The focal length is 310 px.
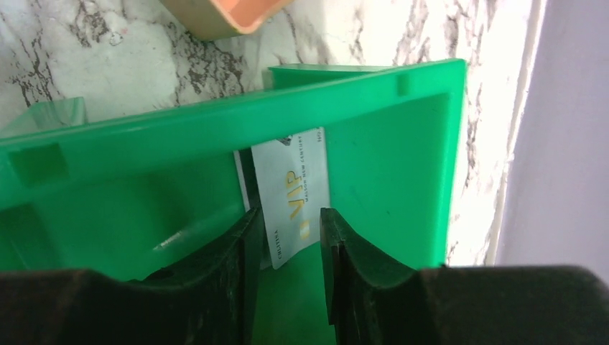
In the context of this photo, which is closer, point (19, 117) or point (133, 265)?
point (19, 117)

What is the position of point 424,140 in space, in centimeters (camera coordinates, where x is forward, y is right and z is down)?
(12.8, 4.9, -1.4)

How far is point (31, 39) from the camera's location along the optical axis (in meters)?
0.102

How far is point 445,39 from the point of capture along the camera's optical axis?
22.7 centimetres

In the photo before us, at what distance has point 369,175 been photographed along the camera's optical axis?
161 millimetres

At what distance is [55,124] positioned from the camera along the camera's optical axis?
84 millimetres

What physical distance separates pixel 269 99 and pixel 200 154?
2.1cm

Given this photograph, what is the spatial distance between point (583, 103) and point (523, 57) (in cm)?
7.5

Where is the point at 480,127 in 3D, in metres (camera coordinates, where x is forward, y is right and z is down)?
(0.293, 0.165, -0.045)

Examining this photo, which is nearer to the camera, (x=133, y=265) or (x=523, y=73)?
(x=133, y=265)

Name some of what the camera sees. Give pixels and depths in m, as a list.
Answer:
- white VIP card (290, 198): 0.174 m

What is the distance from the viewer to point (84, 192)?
12.0 centimetres

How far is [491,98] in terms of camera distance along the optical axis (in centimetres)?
28.9

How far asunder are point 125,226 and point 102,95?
54mm

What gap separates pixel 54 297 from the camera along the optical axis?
31mm

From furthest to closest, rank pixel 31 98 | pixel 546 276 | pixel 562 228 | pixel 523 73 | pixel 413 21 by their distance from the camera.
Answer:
1. pixel 562 228
2. pixel 523 73
3. pixel 413 21
4. pixel 31 98
5. pixel 546 276

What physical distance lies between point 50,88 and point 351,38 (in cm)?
14.3

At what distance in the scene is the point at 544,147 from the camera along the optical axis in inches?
13.67
